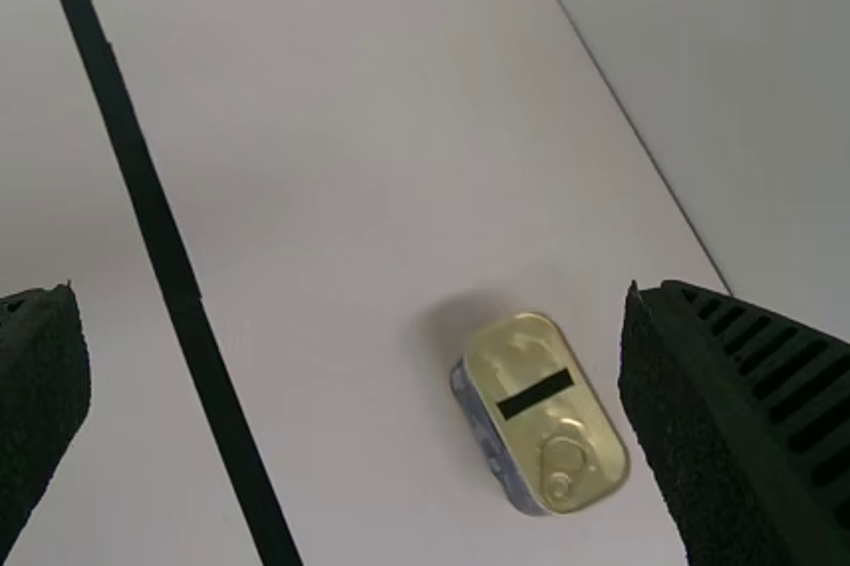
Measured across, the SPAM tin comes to 6.5 centimeters.
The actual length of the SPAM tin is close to 10.1 centimeters.
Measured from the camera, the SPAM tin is 39.3 centimeters away.
